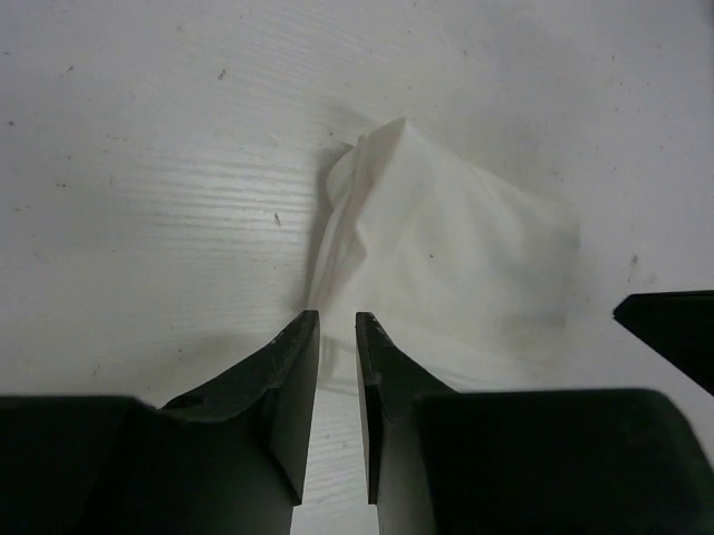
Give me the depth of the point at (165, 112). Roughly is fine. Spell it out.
Seventeen centimetres.

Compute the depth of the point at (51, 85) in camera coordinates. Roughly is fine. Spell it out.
Fifteen centimetres.

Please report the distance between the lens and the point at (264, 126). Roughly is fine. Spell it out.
Nineteen centimetres.

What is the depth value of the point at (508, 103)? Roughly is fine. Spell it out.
Twenty-seven centimetres.

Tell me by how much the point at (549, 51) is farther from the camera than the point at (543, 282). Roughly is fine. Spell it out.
Four centimetres.

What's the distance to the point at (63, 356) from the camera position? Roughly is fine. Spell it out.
Fifteen centimetres.

